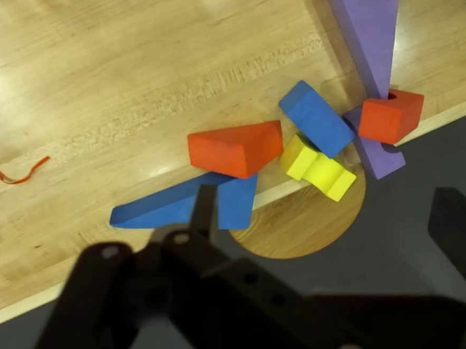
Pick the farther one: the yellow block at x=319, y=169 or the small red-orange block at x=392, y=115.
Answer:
yellow block
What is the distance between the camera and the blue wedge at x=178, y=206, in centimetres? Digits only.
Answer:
40.8
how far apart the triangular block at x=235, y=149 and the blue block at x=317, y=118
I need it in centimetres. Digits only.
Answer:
8.8
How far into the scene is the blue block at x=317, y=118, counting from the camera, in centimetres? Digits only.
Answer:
38.9
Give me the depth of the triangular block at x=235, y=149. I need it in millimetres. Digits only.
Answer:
384
